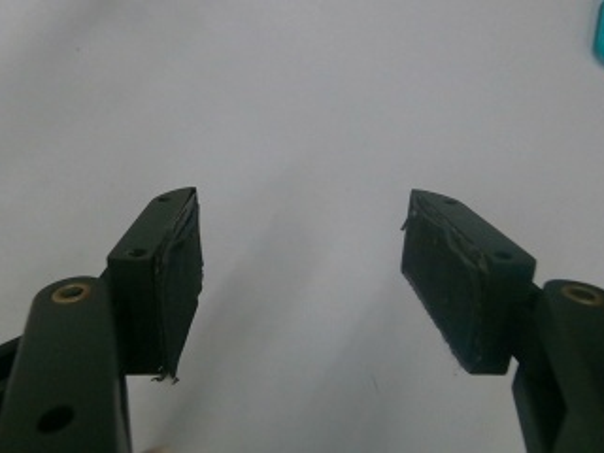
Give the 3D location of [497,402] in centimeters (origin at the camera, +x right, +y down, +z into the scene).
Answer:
(7.2, 6.5, 15.5)

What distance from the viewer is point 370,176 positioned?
17.2 centimetres

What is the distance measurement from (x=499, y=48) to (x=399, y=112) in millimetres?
65

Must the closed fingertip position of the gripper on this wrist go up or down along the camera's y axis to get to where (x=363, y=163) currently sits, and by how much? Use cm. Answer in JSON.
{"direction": "up", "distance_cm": 2.2}

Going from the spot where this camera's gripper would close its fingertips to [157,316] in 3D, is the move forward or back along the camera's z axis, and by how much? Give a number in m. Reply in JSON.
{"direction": "back", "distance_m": 0.035}

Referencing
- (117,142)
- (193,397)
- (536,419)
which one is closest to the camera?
(536,419)

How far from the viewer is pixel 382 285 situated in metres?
0.160

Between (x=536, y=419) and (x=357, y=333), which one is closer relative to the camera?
(x=536, y=419)

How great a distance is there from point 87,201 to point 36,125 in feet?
0.128

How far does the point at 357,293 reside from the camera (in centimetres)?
15.8

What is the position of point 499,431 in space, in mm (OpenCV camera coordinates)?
(71, 75, 152)

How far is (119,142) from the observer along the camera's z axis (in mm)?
159

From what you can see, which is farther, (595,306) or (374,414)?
(374,414)

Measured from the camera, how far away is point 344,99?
18.0cm

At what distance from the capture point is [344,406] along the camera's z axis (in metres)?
0.146

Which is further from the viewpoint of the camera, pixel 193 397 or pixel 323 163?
pixel 323 163

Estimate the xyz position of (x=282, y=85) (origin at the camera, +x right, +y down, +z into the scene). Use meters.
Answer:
(-0.009, -0.061, 0.177)

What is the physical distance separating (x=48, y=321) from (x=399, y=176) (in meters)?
0.142

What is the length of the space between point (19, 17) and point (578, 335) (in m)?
0.220

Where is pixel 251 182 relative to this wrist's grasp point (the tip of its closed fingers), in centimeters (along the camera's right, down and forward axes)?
(-1.8, -1.3, 5.5)

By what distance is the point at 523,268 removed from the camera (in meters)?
0.074

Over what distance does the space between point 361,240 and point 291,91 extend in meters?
0.071

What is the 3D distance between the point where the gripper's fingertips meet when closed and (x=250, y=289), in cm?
5.5

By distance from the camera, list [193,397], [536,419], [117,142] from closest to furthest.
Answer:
1. [536,419]
2. [193,397]
3. [117,142]

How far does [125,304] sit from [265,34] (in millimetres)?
150

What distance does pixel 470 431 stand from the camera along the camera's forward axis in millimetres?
151

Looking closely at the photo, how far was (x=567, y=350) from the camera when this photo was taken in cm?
6.3
